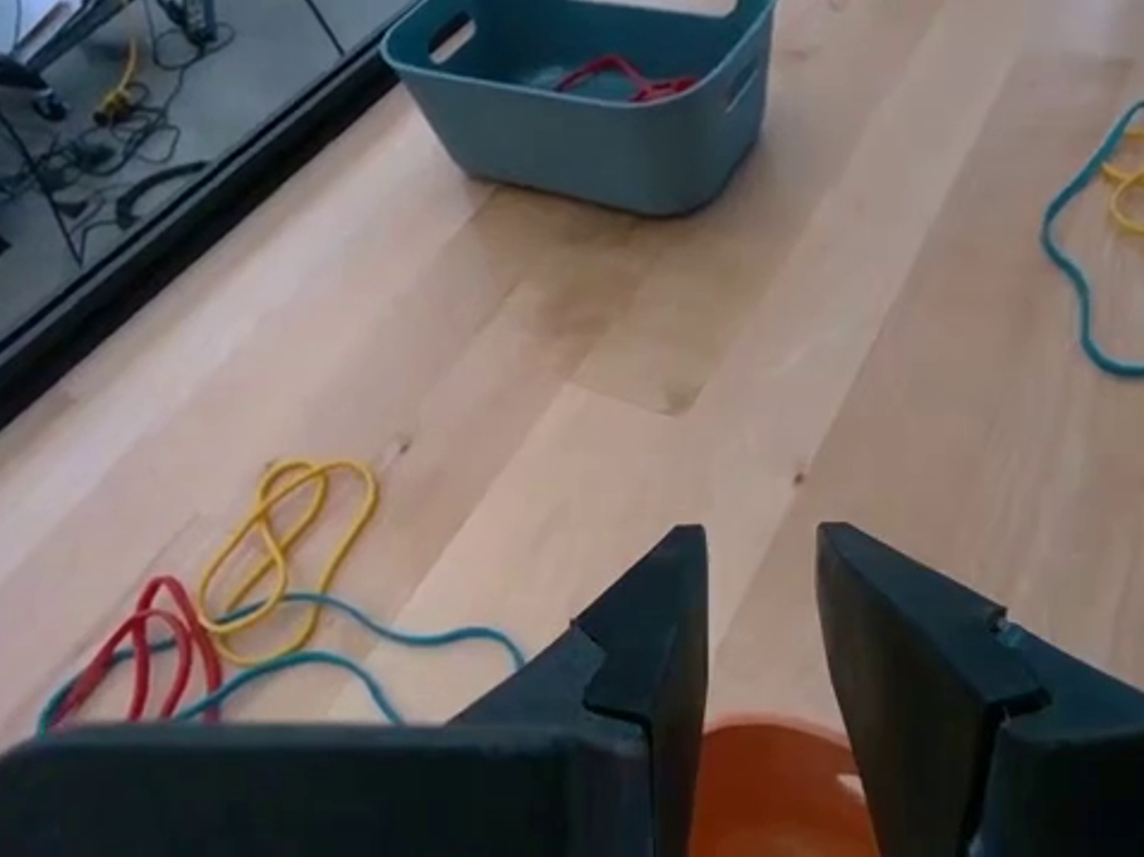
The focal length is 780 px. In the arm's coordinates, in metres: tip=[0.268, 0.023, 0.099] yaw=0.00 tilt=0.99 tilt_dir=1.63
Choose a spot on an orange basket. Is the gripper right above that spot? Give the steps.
Orange basket: pixel (781, 798)
Where the gripper would land: (764, 766)
Gap right in the image ≈ 0.003 m
Gap up in the image ≈ -0.012 m
Image right, in the arm's axes = (cos(yaw), sin(yaw)) = (cos(0.00), sin(0.00)) = (1.000, 0.000)
Image up, in the arm's axes = (-sin(yaw), cos(yaw)) = (0.000, 1.000)
Move = gap right × image right + gap up × image up = 0.003 × (1.000, 0.000) + (-0.012) × (0.000, 1.000) = (0.003, -0.012) m
New position = tip + move = (0.268, 0.023) + (0.003, -0.012) = (0.271, 0.011) m
Length of the move = √(0.003² + (-0.012)²) = 0.012 m
Lined up (within 0.02 m)? 0.012 < 0.02, so yes
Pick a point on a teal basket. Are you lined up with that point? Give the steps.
Teal basket: pixel (482, 51)
Where the gripper would land: (764, 766)
Gap right in the image ≈ -0.115 m
Gap up in the image ≈ 0.317 m
Image right, in the arm's axes = (cos(yaw), sin(yaw)) = (cos(0.00), sin(0.00)) = (1.000, 0.000)
Image up, in the arm's axes = (-sin(yaw), cos(yaw)) = (0.000, 1.000)
Move = gap right × image right + gap up × image up = -0.115 × (1.000, 0.000) + 0.317 × (0.000, 1.000) = (-0.115, 0.317) m
New position = tip + move = (0.268, 0.023) + (-0.115, 0.317) = (0.153, 0.340) m
Length of the move = √((-0.115)² + 0.317²) = 0.337 m
Lined up (within 0.02 m)? 0.337 ≥ 0.02, so no
